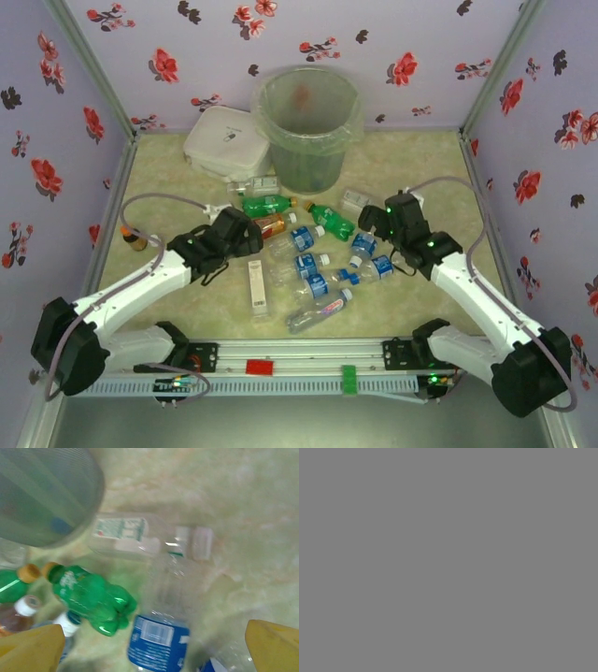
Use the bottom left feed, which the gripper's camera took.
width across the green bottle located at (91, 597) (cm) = 6
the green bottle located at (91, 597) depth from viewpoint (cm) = 22
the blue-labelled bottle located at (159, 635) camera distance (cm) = 18
